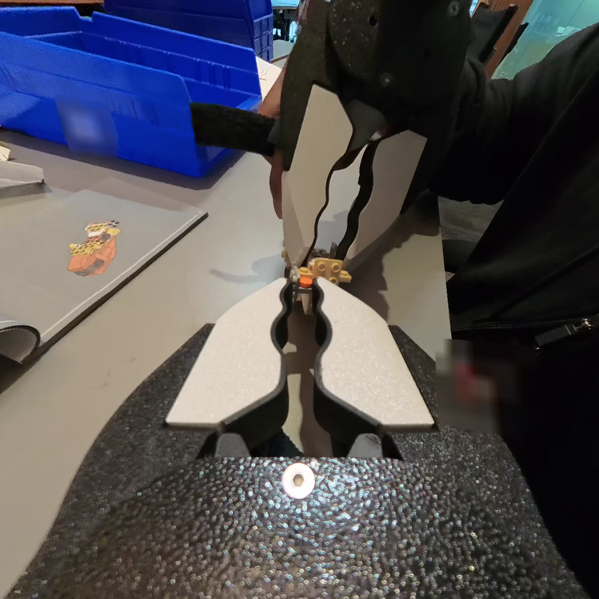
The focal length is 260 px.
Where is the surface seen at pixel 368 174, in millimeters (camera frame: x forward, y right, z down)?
(151, 40, -72)

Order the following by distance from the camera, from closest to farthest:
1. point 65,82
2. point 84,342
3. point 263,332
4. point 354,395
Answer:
point 354,395, point 263,332, point 84,342, point 65,82

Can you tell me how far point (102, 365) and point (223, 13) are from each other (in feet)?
2.158

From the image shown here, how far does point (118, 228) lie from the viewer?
0.251 m

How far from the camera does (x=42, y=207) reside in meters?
0.259

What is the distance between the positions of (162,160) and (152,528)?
1.243 ft

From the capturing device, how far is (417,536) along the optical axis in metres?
0.042

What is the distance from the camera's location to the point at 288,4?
150.77 inches

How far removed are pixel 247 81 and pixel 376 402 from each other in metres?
0.506

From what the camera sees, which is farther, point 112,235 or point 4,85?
point 4,85

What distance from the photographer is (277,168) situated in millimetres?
163

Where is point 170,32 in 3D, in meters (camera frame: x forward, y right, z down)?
(0.387, -0.186, -0.387)

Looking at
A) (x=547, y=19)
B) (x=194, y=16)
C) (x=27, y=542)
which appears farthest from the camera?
(x=547, y=19)

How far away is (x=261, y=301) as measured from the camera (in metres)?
0.107

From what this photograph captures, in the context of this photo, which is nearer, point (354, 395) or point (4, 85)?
point (354, 395)

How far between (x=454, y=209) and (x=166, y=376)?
247.3cm

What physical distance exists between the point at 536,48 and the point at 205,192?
15.351 feet

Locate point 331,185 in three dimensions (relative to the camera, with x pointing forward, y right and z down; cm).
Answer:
(37.2, 4.6, -16.1)

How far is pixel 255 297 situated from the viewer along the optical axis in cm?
10.9

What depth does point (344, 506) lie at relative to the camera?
0.045 m

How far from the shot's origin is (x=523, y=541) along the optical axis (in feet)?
0.144

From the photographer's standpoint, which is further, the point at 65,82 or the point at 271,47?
the point at 271,47

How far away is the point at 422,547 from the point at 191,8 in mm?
768
